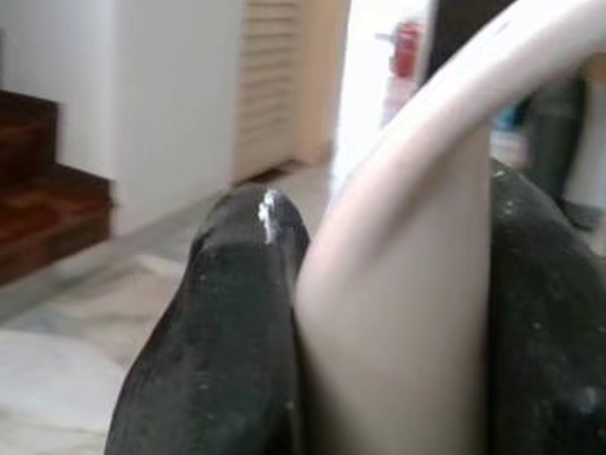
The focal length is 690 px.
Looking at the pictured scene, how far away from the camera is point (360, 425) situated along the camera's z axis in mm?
70

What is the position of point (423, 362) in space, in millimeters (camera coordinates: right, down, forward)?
(11, 13, 65)

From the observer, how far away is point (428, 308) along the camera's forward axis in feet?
0.207

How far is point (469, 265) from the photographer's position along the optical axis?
6.4 centimetres

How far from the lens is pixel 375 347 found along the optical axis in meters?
0.065

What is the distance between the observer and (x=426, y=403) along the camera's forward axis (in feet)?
0.221

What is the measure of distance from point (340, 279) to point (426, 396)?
1.5 cm

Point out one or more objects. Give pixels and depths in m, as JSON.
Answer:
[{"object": "dustpan", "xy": [404, 330], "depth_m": 0.064}]

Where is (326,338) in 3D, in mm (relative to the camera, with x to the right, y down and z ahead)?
(2, 11, 67)

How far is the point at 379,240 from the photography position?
2.41 inches

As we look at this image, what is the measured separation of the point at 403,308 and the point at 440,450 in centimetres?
1.7

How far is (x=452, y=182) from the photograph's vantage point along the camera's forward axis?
0.202 feet

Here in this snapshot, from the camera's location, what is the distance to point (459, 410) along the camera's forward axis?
0.224 feet

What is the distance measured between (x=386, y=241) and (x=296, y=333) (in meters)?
0.015
